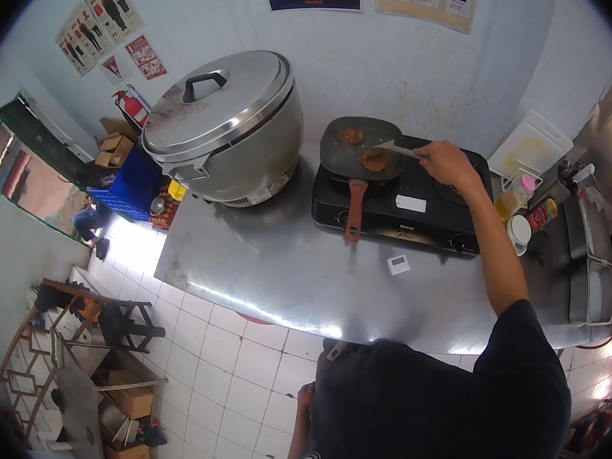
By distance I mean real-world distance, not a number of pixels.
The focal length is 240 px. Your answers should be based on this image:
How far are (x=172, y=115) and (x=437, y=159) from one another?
0.62 m

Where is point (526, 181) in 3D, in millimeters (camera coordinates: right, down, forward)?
(660, -143, 458)

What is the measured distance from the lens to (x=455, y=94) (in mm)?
662

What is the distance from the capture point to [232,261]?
78.9 cm

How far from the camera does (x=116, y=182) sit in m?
1.38

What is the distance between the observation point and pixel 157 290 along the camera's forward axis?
1.74 m

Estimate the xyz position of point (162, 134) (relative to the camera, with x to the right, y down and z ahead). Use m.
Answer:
(-0.360, -0.236, 0.472)

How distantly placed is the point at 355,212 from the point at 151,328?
1.84 m

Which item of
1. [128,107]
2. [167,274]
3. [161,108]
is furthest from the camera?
[128,107]

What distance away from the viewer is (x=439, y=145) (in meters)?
0.36

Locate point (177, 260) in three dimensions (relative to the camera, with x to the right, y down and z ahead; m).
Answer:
(-0.497, 0.120, 0.806)

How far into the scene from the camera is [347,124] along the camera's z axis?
0.68 metres

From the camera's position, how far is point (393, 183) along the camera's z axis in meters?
0.66

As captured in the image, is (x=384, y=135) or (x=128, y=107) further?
(x=128, y=107)

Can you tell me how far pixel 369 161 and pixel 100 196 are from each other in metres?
2.21

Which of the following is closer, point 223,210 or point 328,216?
point 328,216

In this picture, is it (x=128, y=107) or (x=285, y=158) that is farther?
(x=128, y=107)

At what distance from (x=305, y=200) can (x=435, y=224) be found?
481 mm

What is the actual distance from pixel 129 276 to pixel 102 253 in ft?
2.39

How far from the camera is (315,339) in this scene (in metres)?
1.36

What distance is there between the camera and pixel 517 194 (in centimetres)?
52.7

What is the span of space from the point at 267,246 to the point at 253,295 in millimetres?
172

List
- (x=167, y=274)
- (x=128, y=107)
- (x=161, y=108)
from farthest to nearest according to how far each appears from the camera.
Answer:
(x=128, y=107) → (x=167, y=274) → (x=161, y=108)
